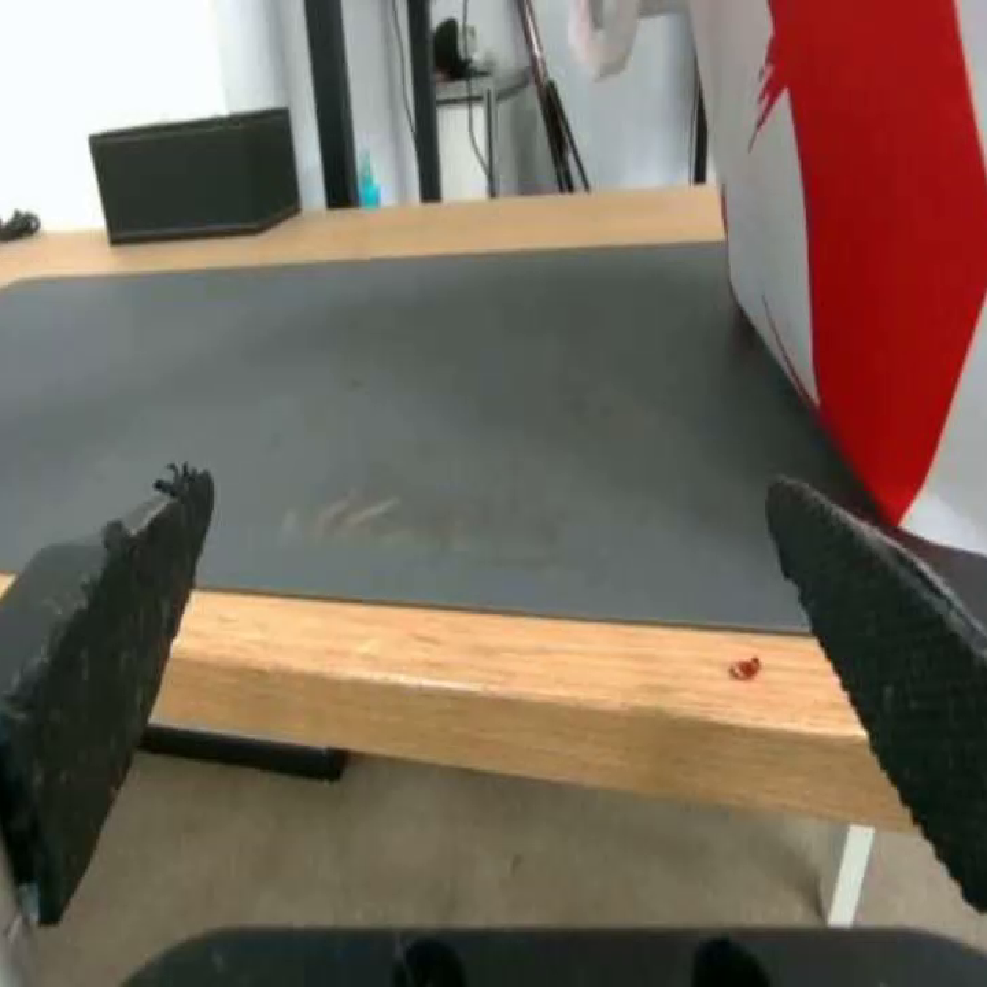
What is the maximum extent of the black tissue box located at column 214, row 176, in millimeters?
226 millimeters
